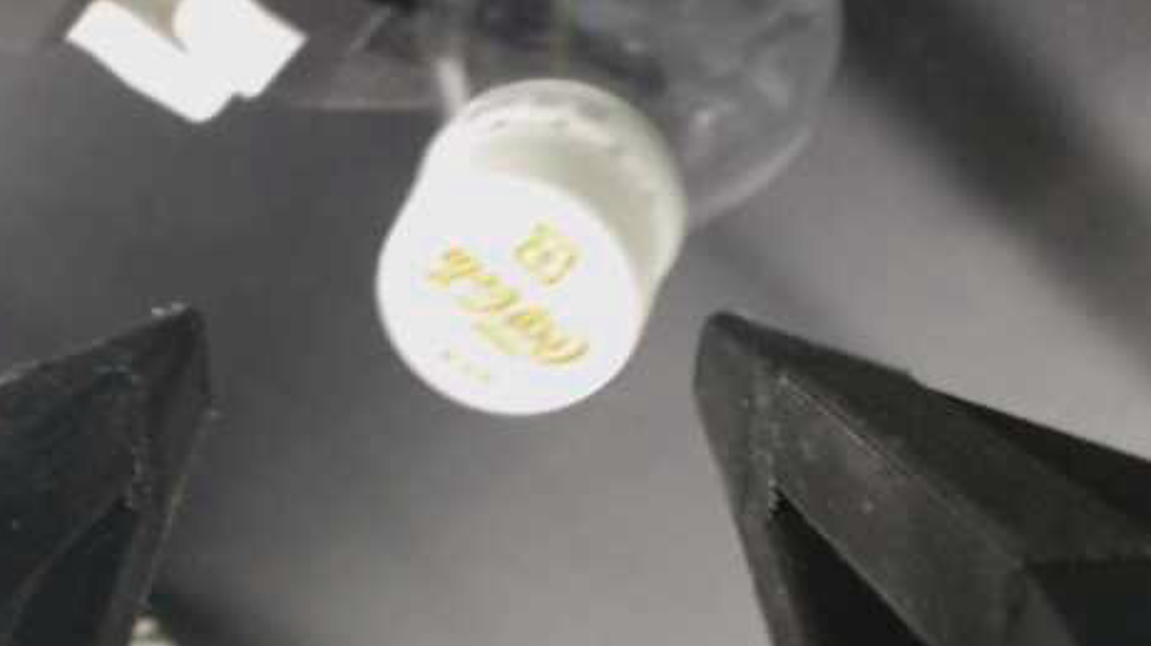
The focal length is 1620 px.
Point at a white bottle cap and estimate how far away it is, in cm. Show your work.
Pixel: (535, 239)
Opposite edges: (462, 401), (601, 90)
Span in the image = sqrt((601 - 462)^2 + (401 - 90)^2) = 341 px
Physical span ≈ 4.2 cm
Depth = focal length * physical span / span in the image = 1620 * 4.2 / 341 = 20.0 cm
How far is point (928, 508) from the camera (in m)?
0.10
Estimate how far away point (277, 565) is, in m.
0.49
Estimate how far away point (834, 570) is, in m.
0.13
